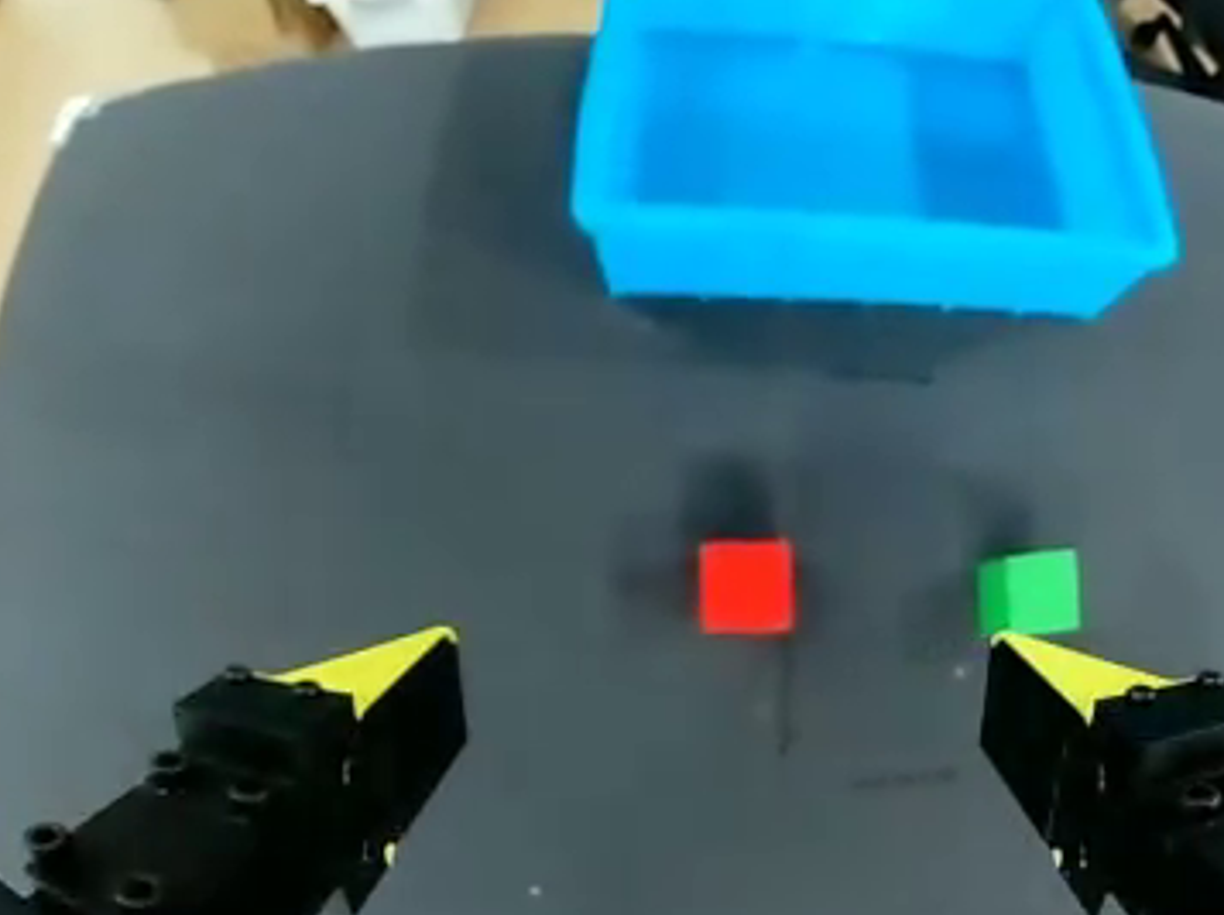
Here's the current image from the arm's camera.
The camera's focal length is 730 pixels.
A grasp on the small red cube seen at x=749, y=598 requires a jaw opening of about 1.2 inches.
